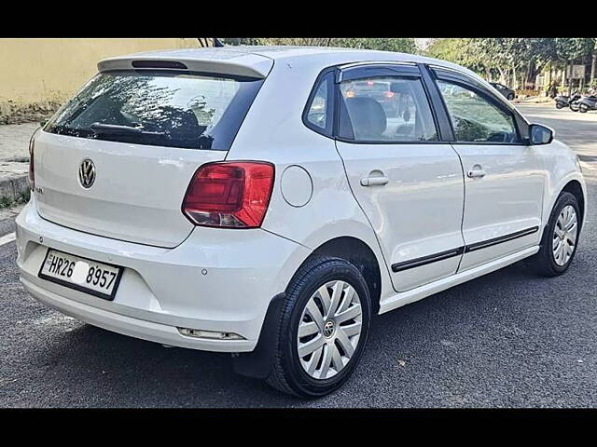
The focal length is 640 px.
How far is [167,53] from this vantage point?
3318 millimetres

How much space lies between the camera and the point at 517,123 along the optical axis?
4.52 meters

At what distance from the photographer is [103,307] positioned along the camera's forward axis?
289 cm

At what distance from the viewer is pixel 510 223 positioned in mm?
4402

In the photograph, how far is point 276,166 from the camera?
111 inches

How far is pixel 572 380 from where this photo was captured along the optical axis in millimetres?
3369

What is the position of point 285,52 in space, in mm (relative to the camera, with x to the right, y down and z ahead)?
(-65, -877, 3289)

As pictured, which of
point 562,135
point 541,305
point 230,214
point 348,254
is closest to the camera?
point 230,214

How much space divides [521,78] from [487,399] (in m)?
57.2

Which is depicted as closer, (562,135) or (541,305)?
(541,305)

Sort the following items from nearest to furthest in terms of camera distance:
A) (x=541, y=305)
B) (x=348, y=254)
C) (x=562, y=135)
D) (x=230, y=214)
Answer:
1. (x=230, y=214)
2. (x=348, y=254)
3. (x=541, y=305)
4. (x=562, y=135)

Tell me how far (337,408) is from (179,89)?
170cm

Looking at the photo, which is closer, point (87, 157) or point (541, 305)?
point (87, 157)

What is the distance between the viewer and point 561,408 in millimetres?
3088

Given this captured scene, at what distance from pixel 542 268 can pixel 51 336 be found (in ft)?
11.8

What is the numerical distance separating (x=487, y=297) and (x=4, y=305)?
3305mm

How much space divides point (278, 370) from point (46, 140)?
165 centimetres

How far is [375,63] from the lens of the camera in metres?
3.59

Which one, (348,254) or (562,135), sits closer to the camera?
(348,254)

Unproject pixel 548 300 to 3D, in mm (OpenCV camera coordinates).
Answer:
(1788, 551, 4602)

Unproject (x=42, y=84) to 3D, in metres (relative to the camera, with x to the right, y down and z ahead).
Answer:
(-5.44, -2.96, 13.65)

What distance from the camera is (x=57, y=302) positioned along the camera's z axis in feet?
10.1

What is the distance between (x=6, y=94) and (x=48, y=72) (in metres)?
1.53
